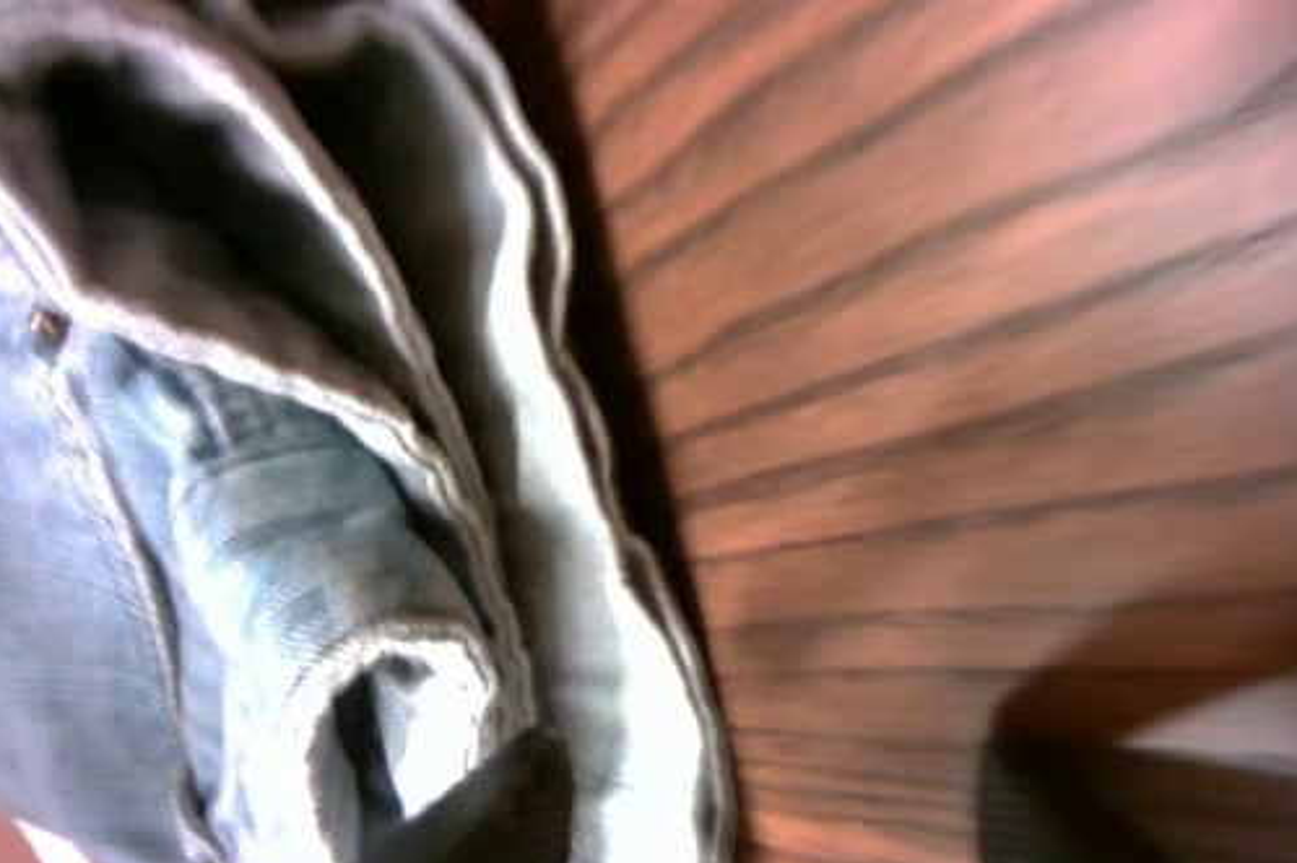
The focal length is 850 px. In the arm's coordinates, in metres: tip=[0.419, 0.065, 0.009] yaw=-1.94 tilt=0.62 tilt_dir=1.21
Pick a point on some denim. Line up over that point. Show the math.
Denim: pixel (250, 178)
Where the gripper would land: (851, 689)
Offset right in the image ≈ -0.064 m
Offset up in the image ≈ 0.061 m
Image right, in the arm's axes = (cos(yaw), sin(yaw)) = (cos(-1.94), sin(-1.94)) = (-0.361, -0.933)
Image up, in the arm's axes = (-sin(yaw), cos(yaw)) = (0.933, -0.361)
Move = offset right × image right + offset up × image up = -0.064 × (-0.361, -0.933) + 0.061 × (0.933, -0.361) = (0.080, 0.038) m
New position = tip + move = (0.419, 0.065) + (0.080, 0.038) = (0.499, 0.103) m
Length of the move = √(0.080² + 0.038²) = 0.089 m
Already lined up (within 0.02 m)? 0.089 ≥ 0.02, so no
